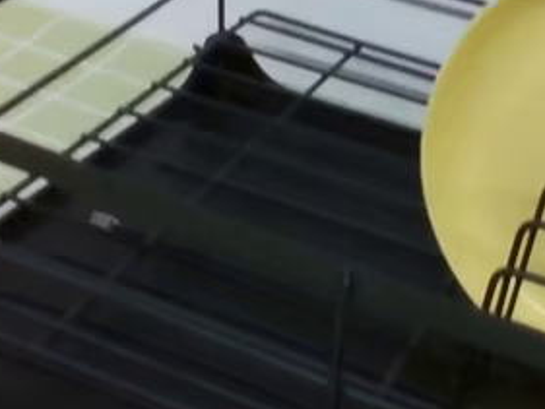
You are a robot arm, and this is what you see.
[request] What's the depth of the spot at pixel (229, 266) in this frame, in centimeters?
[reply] 51.6
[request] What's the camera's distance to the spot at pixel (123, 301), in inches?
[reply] 18.6
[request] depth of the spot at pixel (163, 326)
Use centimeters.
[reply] 47.9
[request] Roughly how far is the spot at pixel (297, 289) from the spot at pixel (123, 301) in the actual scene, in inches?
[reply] 3.0
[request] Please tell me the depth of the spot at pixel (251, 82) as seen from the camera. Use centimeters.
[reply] 64.4
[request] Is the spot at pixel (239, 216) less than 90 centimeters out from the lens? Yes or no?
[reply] Yes.
